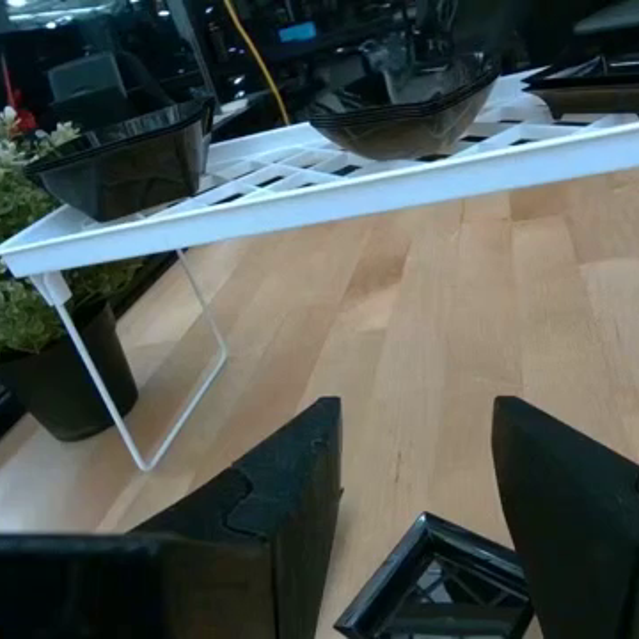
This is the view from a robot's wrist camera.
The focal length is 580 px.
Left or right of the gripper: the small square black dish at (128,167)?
left
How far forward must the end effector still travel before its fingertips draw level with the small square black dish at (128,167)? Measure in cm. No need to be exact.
19
